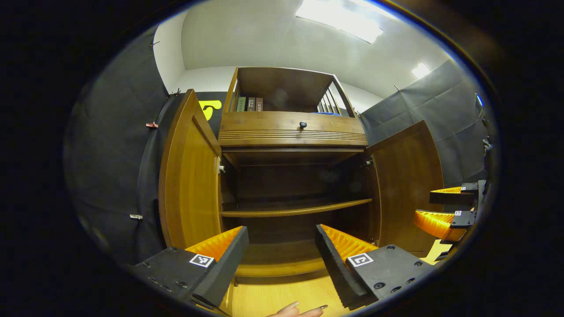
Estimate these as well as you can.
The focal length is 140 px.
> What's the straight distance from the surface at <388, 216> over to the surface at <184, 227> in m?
roughly 0.57 m
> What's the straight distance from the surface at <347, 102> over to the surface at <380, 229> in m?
roughly 0.67 m
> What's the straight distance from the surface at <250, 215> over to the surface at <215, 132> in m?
roughly 0.71 m
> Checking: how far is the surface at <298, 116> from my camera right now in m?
The camera is 0.50 m from the surface at <298, 116>.
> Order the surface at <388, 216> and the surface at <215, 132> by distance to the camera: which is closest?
The closer one is the surface at <388, 216>.
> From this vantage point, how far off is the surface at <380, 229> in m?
Looks like 0.37 m.
